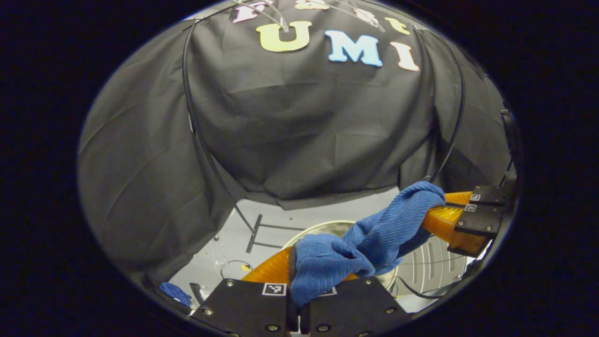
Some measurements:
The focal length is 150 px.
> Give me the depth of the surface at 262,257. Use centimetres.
63cm from the camera.
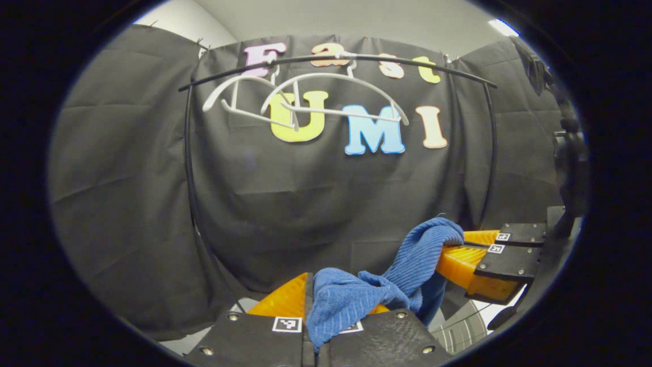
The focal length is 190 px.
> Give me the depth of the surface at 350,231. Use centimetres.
88cm from the camera.
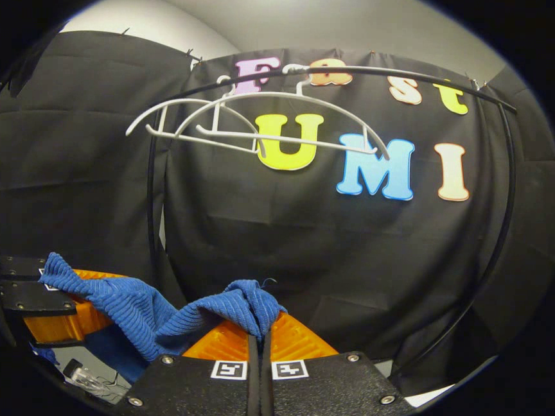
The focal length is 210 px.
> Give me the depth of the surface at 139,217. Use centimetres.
87cm from the camera.
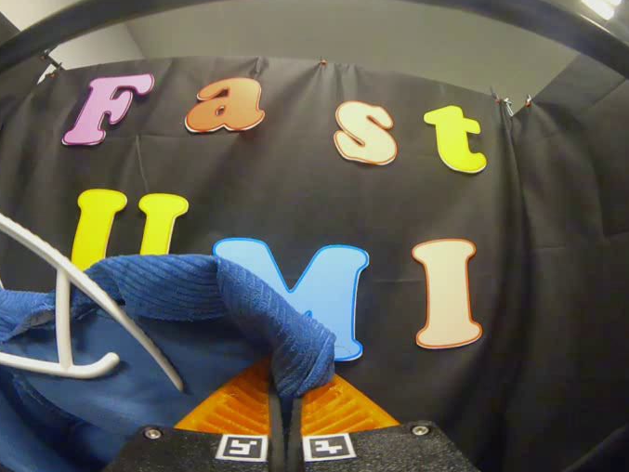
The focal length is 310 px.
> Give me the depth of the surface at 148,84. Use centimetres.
73cm from the camera.
